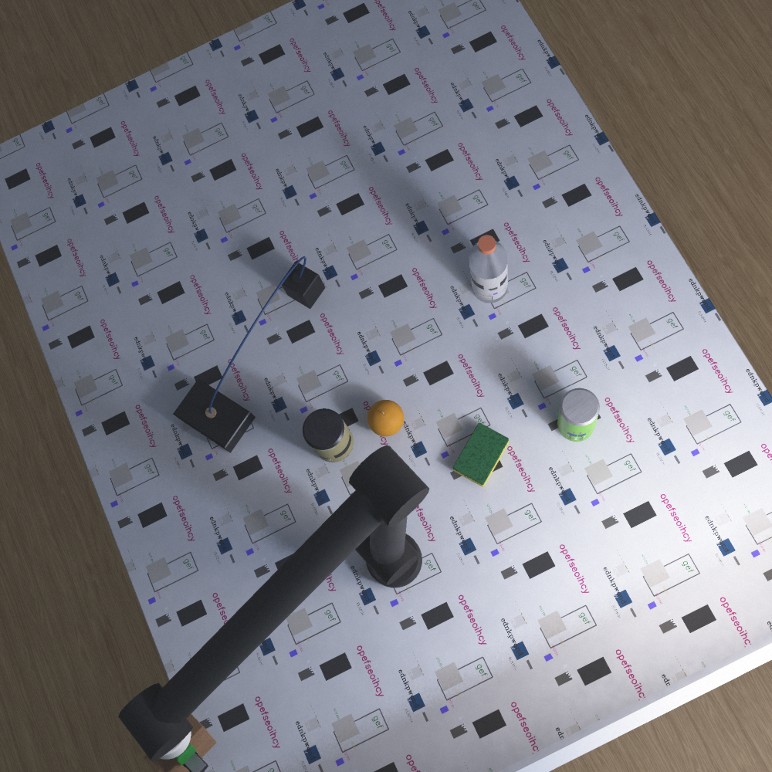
(1) What's the distance from my viewpoint to the spot at column 211, row 411 in metres? Answer in JSON.
Solution: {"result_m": 1.87}
(2) what is distance between the spot at column 51, row 261 and the bottle located at column 489, row 269
(Unit: metres) Answer in JSON.
Solution: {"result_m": 0.90}
(3) Is the spot at column 124, row 597 nearer the camera than the can located at column 328, row 435, or is it the reverse? Answer in JSON.
Solution: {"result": "can located at column 328, row 435"}
(4) Could you estimate how far the bottle located at column 489, row 269 is from the camera in metres? Answer in JSON.
Solution: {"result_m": 1.77}
(5) For this image, determine the depth of the spot at column 51, row 261. (Unit: metres) Answer in JSON.
Solution: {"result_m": 2.05}
(6) Which is more close to camera, the spot at column 734, row 733 or the sponge located at column 481, row 455? Answer in JSON.
Solution: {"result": "sponge located at column 481, row 455"}
(7) Can you tell me which is farther away, the spot at column 221, row 339 or the spot at column 178, row 767? Answer in JSON.
Solution: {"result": "spot at column 221, row 339"}
